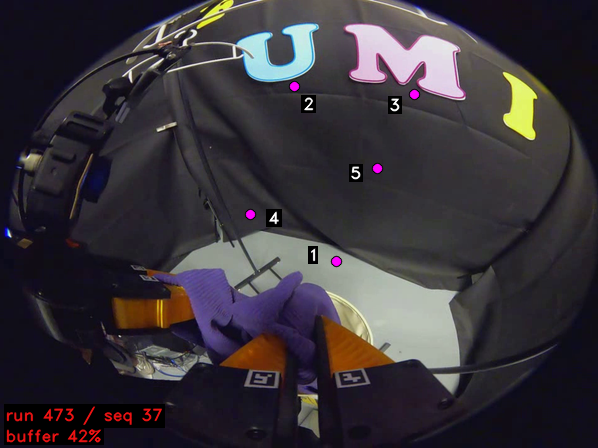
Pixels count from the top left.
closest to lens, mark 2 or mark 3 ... mark 3
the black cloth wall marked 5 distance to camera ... 603 mm
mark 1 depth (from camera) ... 996 mm
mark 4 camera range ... 1056 mm
